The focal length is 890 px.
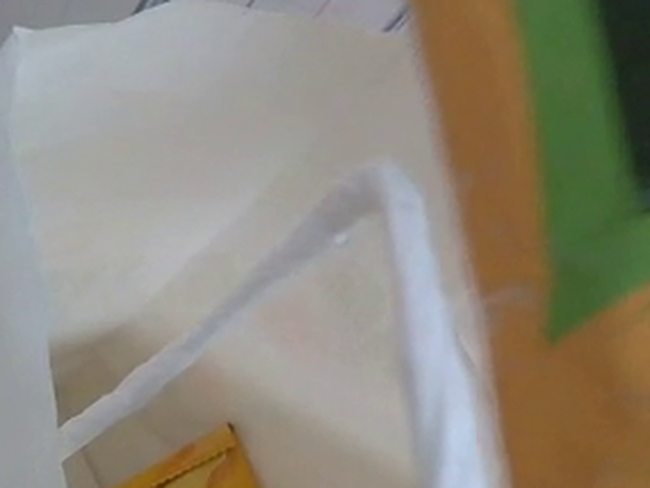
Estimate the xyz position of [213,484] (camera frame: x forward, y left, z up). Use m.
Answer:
(0.322, 0.040, -0.087)

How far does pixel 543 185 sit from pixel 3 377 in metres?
0.091

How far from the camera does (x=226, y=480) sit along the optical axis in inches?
12.67

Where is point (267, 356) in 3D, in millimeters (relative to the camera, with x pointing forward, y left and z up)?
(313, 20, -40)

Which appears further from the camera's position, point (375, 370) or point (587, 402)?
point (375, 370)

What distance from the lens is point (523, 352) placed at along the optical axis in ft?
0.401

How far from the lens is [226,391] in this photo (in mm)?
325

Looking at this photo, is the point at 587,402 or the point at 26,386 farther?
the point at 26,386

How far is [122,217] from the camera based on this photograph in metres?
0.262

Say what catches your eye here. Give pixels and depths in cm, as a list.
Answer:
- paper bag [17, 445]: 14.3 cm

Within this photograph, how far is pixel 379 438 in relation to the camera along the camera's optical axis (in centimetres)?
29.5

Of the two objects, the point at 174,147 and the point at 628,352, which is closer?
the point at 628,352

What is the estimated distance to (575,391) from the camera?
0.391 ft

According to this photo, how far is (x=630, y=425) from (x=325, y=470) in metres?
0.204

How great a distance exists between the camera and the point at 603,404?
11.8 centimetres

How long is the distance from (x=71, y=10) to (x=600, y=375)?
34.5 cm

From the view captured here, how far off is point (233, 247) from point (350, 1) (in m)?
0.213

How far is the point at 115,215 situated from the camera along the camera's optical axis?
10.21 inches
